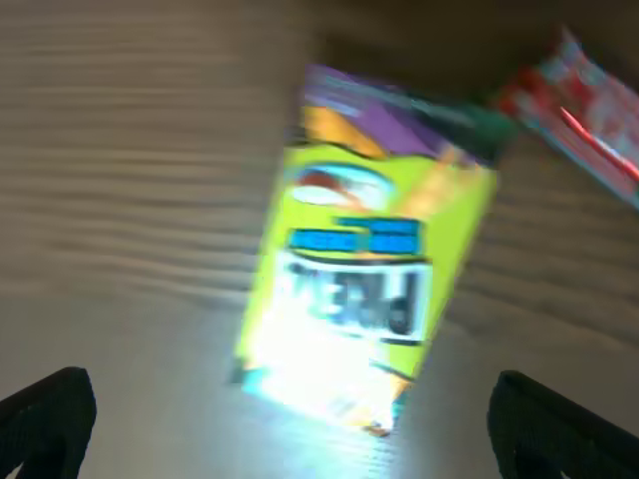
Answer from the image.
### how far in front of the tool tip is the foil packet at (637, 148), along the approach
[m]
0.089

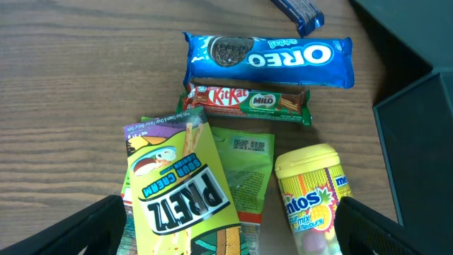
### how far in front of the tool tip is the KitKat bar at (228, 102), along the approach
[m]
0.152

